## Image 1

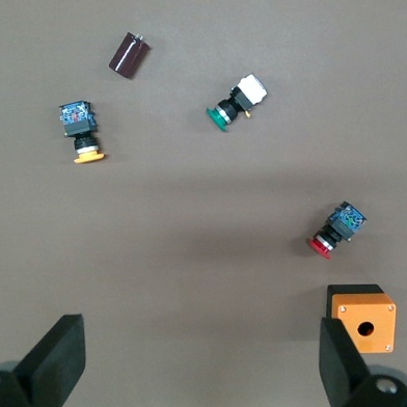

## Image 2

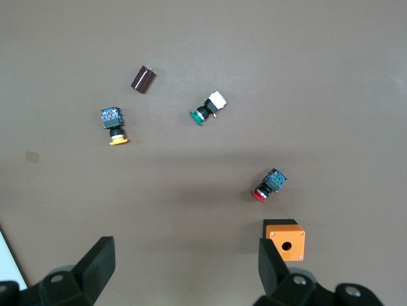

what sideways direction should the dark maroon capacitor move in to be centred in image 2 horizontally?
right

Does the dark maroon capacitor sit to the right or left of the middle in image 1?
left

